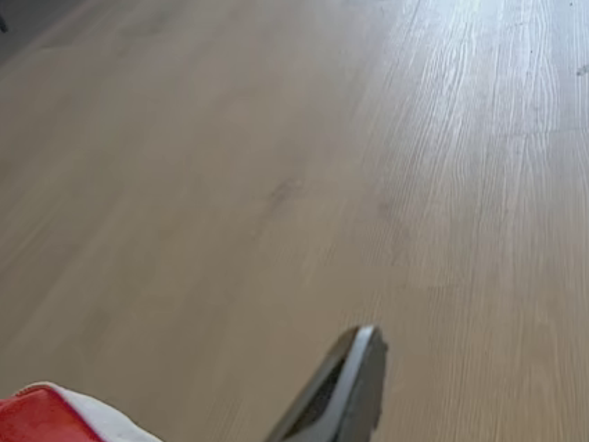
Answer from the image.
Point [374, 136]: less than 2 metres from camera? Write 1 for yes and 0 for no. 1
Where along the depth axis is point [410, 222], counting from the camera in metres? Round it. That's 0.8 metres.
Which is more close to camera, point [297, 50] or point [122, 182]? Closer: point [122, 182]
